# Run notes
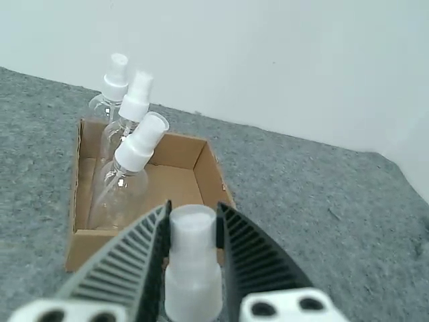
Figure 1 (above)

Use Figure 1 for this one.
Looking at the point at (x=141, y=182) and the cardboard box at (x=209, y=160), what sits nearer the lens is the point at (x=141, y=182).
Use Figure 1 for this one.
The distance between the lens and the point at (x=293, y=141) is 61 cm.
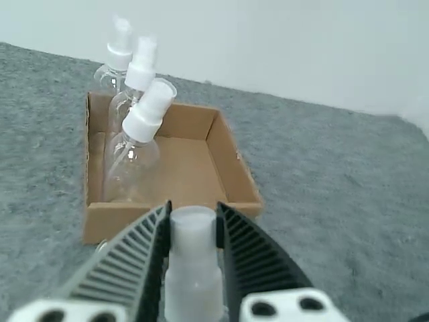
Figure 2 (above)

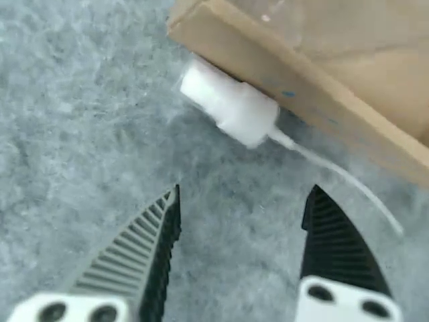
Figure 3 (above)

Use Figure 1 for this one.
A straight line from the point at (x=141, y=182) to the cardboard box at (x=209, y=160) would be 17 cm long.
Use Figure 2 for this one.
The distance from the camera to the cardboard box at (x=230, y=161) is 36 cm.
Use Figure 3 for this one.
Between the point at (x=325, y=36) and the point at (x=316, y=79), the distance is 8 cm.
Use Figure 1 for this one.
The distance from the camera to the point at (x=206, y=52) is 48 cm.
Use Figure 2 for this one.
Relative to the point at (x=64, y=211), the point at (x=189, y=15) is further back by 18 cm.
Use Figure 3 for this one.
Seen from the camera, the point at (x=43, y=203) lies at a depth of 13 cm.
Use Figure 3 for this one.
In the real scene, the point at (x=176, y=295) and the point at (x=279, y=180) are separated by 8 cm, point to point.
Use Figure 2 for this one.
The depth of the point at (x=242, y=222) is 11 cm.
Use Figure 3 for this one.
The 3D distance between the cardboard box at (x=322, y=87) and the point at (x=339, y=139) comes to 7 cm.
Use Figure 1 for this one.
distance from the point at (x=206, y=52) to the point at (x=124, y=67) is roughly 25 cm
